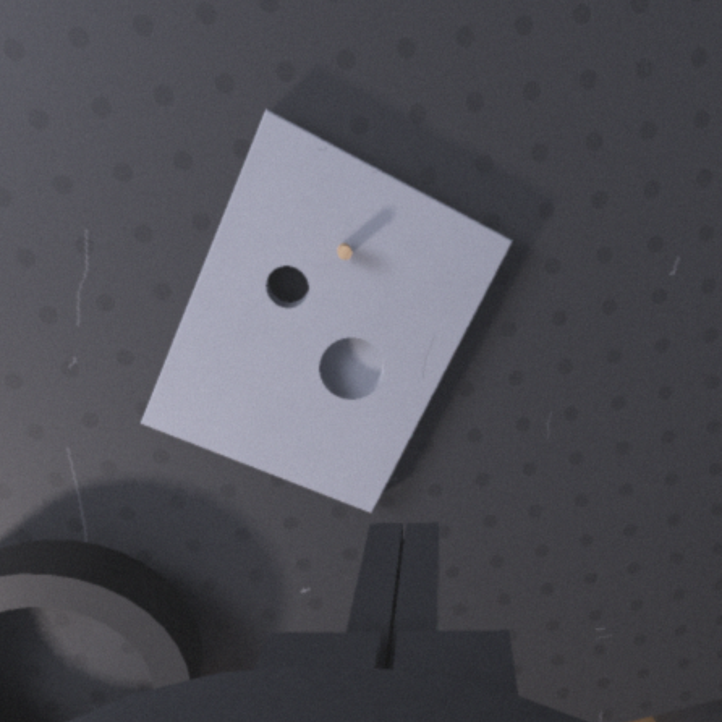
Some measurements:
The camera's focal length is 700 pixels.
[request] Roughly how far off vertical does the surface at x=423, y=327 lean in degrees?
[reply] Approx. 90°.
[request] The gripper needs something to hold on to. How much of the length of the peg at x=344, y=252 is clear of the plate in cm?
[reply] Approx. 1cm.
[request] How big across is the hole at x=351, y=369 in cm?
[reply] Approx. 2cm.
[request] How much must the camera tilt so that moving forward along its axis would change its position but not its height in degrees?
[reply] Approx. 75°.
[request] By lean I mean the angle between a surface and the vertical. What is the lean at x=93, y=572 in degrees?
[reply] Approx. 0°.
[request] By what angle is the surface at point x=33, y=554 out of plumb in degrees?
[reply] Approx. 0°.
